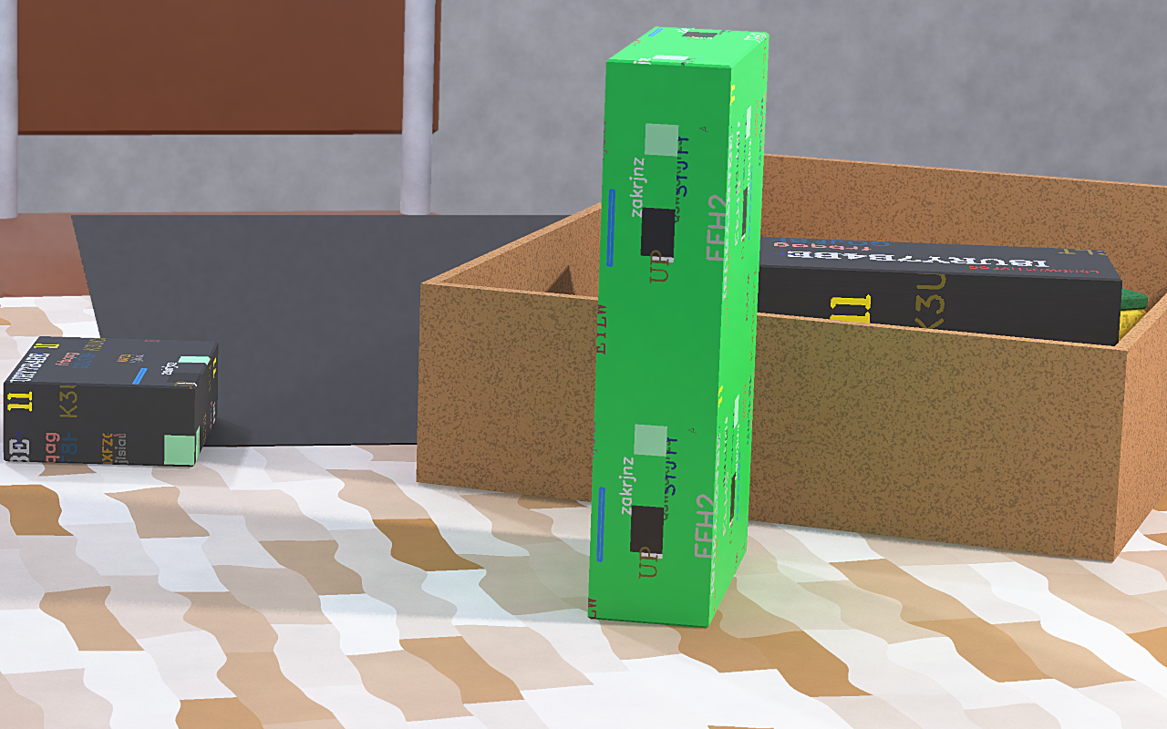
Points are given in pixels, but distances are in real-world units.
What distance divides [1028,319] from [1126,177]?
4.131 metres

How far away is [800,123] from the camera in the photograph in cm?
524.9

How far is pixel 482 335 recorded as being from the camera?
1.257 metres

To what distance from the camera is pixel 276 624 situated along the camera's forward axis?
3.583 feet

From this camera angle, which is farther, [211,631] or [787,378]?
[787,378]

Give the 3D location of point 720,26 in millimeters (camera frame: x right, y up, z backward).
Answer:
(207, 509, -5188)

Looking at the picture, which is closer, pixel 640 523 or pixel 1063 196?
pixel 640 523

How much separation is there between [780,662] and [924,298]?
0.291 meters

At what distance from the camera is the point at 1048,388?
1193 mm

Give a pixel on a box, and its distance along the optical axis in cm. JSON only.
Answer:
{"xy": [676, 323], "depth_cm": 108.4}

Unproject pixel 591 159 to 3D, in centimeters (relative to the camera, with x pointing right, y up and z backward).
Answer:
(1.2, 30.8, -518.5)

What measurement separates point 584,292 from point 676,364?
0.345 meters

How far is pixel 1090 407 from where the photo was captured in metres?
1.189

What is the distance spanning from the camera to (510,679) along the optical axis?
3.422 feet

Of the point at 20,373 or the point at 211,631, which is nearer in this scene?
the point at 211,631

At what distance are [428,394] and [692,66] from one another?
0.801 ft

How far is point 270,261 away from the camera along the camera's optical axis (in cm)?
171.0

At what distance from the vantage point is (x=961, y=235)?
157.9cm
